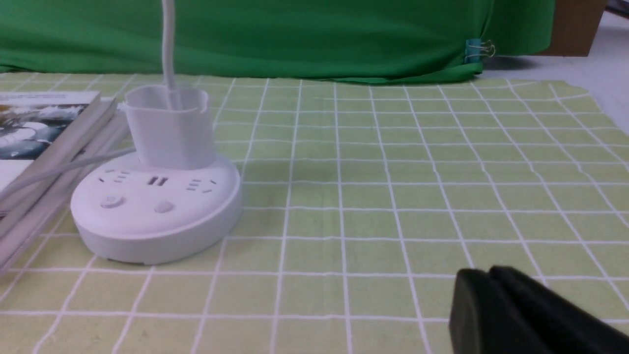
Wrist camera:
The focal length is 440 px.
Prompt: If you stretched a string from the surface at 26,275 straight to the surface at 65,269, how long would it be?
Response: ~2.7 cm

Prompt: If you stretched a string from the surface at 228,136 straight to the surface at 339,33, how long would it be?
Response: ~23.8 cm

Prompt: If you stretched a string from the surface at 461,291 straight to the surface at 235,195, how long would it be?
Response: ~29.2 cm

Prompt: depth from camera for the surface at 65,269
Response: I'd estimate 33.7 cm.

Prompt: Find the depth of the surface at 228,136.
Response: It's roughly 51.1 cm from the lens.

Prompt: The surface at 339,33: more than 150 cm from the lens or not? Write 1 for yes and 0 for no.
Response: 0

